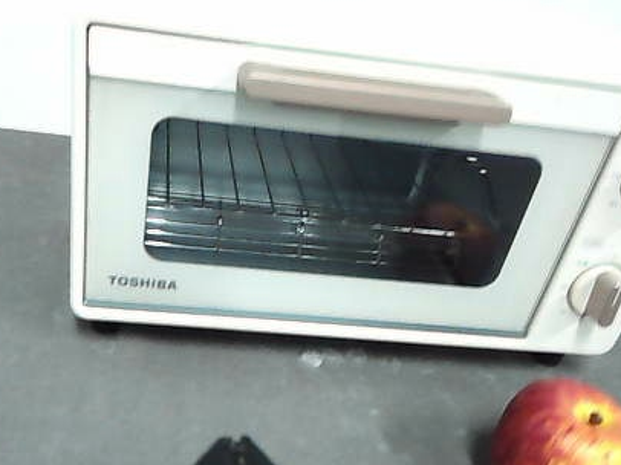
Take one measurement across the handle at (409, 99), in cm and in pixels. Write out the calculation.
Real size ≈ 13.5 cm
Opposite edges: (239, 79), (511, 112)
Apparent size = √((511 − 239)² + (112 − 79)²) = 274 px
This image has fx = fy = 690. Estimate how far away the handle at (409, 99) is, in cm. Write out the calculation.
Depth = focal length × real size ÷ apparent size = 690 × 13.5 ÷ 274 = 34.0 cm
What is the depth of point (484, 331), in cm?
45.7
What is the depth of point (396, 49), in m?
0.346
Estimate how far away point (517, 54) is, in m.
0.369
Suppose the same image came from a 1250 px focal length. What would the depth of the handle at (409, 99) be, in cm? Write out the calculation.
Depth = focal length × real size ÷ apparent size = 1250 × 13.5 ÷ 274 = 61.6 cm
